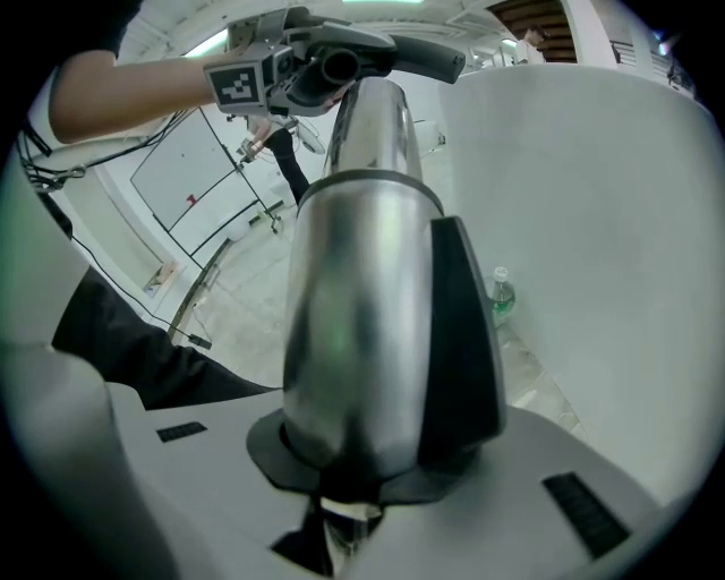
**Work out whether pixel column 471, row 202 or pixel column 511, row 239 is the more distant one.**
pixel column 471, row 202

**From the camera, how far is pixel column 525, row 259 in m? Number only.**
0.286

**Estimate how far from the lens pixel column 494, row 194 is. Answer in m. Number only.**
0.287

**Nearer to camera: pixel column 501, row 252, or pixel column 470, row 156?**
pixel column 470, row 156

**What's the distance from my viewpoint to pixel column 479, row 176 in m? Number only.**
0.295

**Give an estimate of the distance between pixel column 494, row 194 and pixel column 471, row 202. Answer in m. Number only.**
0.082

